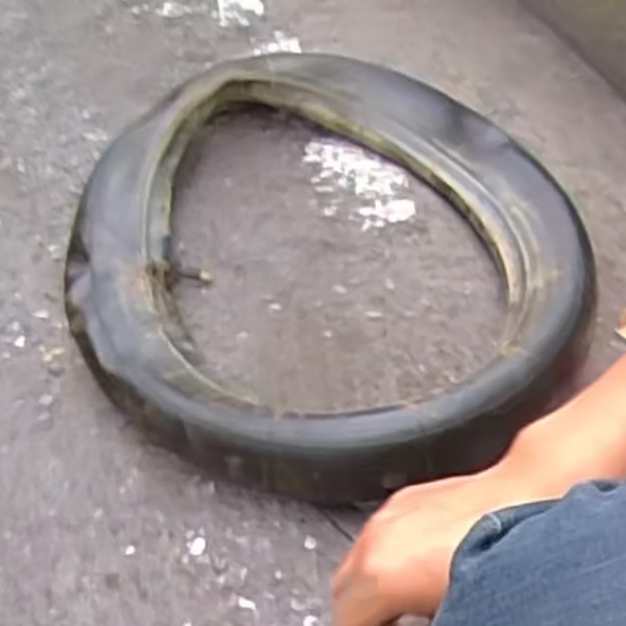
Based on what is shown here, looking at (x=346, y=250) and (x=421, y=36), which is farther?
(x=421, y=36)

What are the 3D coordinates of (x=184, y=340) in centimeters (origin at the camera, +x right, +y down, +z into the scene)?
(-9.5, 2.1, 70.8)

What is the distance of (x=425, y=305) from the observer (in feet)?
2.492

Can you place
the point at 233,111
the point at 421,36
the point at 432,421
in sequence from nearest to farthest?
the point at 432,421
the point at 233,111
the point at 421,36

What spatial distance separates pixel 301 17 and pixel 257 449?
54.5cm

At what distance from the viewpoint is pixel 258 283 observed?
778 millimetres

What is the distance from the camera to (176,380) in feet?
2.176

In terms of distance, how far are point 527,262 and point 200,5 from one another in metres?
0.455

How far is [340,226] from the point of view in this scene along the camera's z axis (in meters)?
0.805

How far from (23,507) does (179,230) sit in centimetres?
26.3

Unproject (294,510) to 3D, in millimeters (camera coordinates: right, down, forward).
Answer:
(-13, 140, 658)

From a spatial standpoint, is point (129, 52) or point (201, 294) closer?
point (201, 294)

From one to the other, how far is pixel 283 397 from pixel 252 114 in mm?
284

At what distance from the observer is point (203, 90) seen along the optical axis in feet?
2.720

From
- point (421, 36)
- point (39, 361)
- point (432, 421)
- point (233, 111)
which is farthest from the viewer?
point (421, 36)

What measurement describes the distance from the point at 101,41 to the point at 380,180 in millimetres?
336

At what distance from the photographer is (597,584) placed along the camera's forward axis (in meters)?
0.250

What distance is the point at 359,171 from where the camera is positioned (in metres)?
0.838

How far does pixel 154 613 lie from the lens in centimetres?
61.2

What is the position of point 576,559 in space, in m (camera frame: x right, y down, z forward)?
(0.075, 0.070, 0.260)

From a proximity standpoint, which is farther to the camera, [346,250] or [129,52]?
[129,52]

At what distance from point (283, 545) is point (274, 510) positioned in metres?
0.028

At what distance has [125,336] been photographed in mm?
688
